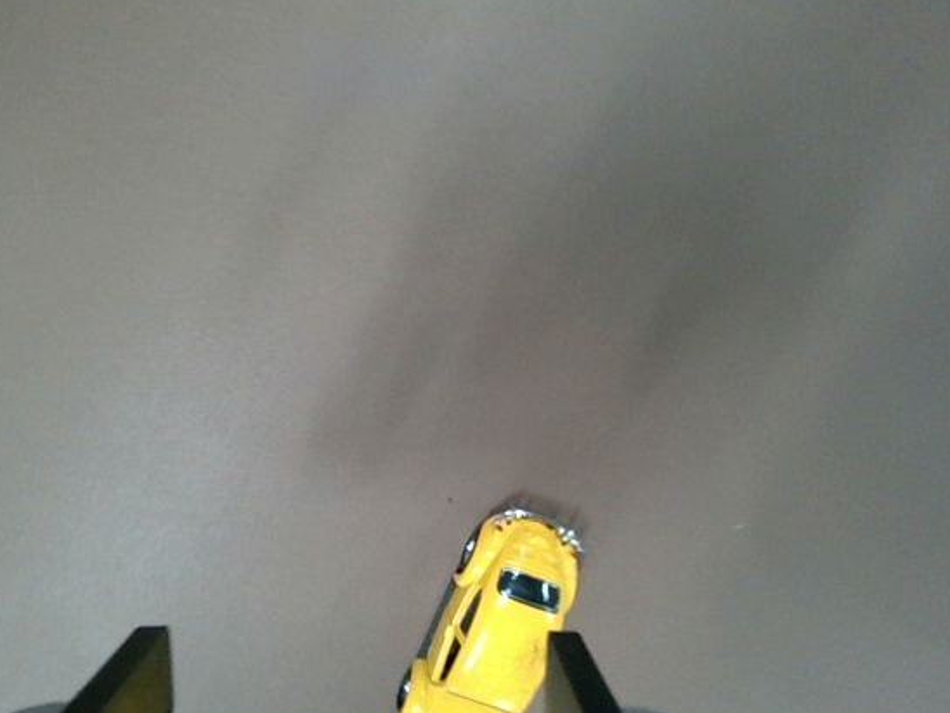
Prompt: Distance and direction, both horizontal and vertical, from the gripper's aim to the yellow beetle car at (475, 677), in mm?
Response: right by 38mm; down by 57mm

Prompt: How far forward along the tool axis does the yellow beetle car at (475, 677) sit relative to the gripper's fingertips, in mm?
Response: about 90mm

